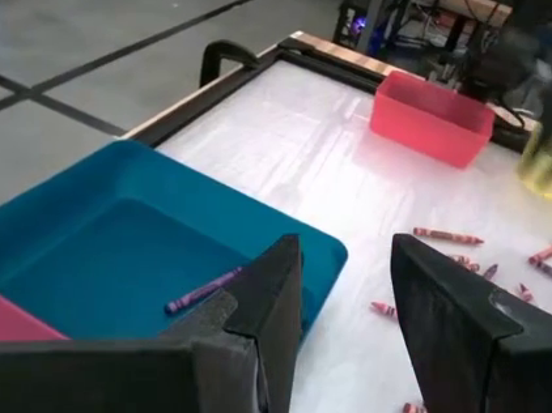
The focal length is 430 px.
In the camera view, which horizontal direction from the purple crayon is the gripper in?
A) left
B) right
B)
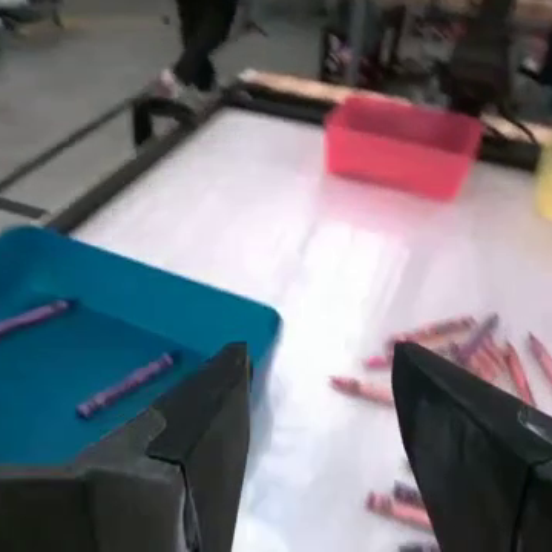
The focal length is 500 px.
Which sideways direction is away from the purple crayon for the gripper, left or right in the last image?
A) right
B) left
A)
